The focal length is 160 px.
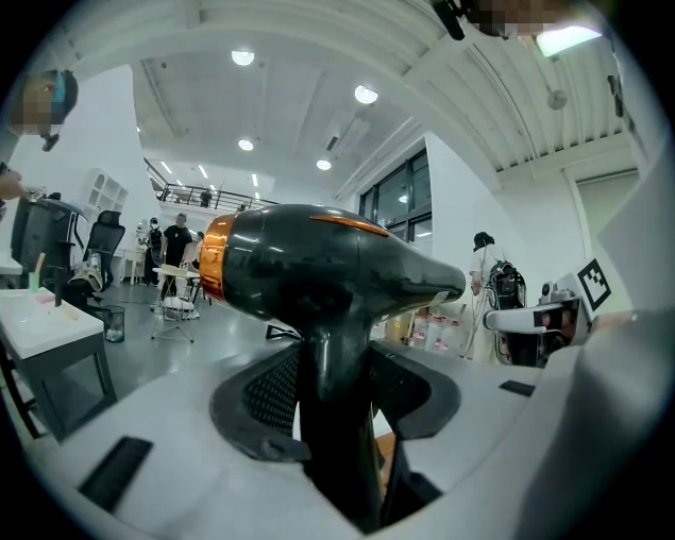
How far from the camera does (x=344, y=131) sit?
12.933ft

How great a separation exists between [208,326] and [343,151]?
616.6 cm

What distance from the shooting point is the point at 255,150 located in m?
5.230

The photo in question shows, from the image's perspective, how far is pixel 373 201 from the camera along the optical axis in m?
5.466

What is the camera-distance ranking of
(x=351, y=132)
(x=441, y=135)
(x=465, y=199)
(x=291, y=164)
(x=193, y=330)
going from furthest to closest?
(x=291, y=164), (x=351, y=132), (x=465, y=199), (x=193, y=330), (x=441, y=135)

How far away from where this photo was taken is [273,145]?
5133 millimetres

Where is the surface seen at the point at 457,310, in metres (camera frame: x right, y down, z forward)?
(1.604, 0.562, 1.818)

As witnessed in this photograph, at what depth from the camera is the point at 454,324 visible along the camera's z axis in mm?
1697

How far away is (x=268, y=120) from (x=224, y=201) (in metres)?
3.566

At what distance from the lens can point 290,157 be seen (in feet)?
19.752

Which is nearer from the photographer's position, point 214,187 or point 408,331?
point 408,331

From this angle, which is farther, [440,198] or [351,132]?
[351,132]

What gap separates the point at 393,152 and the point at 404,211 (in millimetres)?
1884

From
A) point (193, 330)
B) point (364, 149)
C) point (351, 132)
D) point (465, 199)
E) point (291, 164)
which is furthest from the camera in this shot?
point (291, 164)

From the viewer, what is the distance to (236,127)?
391.6cm

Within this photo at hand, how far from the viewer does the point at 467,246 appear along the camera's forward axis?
2.158 metres

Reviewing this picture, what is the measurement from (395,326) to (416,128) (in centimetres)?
470.7

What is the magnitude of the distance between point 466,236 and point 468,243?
0.135 meters

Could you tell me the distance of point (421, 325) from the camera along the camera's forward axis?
7.045 feet

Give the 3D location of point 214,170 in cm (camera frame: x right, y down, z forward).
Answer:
(-579.3, -462.3, 551.8)

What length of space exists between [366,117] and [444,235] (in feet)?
13.342

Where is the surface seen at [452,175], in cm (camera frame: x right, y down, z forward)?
(224.5, -180.5, 241.2)

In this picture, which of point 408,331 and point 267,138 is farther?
point 267,138
